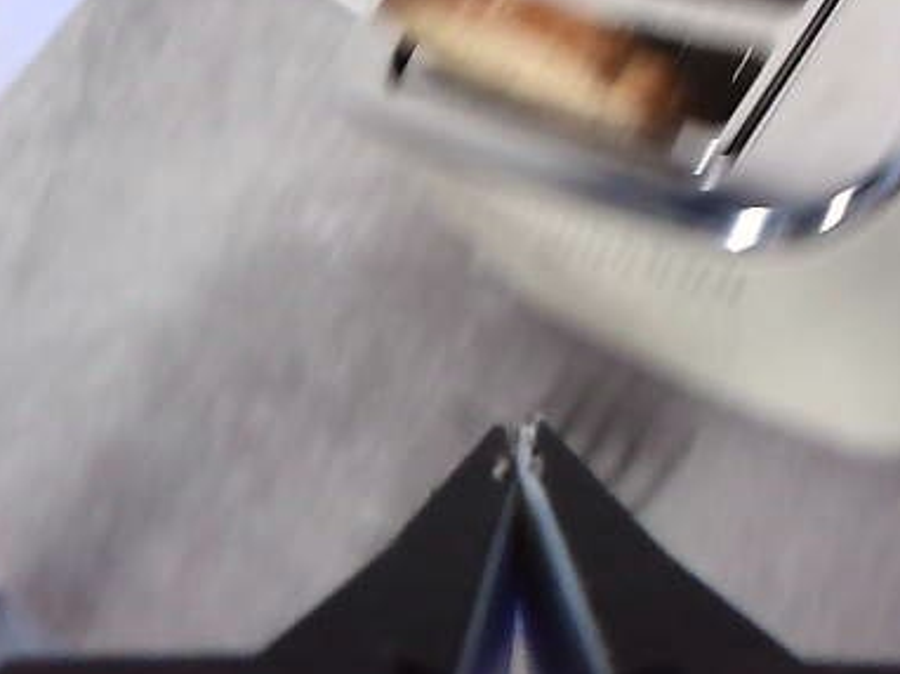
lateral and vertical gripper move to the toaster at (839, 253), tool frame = 89 millimetres to the right; 37 millimetres down
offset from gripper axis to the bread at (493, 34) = 10 millimetres to the left; 10 millimetres up
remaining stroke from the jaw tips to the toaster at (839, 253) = 172 millimetres
